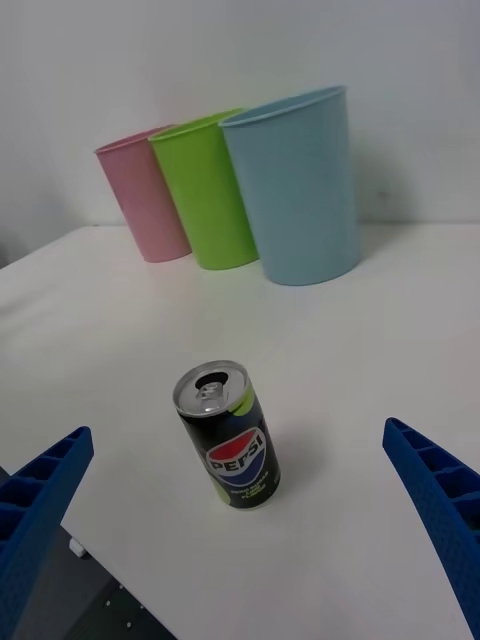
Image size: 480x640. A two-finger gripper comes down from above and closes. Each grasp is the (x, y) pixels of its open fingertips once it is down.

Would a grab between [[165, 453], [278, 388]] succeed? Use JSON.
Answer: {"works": true}

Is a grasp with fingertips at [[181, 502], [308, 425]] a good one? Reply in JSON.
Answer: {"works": false, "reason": "misses"}

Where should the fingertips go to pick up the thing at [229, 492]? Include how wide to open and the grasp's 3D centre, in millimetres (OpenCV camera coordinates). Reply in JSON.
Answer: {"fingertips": [[173, 439], [271, 397]], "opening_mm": 74, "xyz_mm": [-9, 66, 272]}

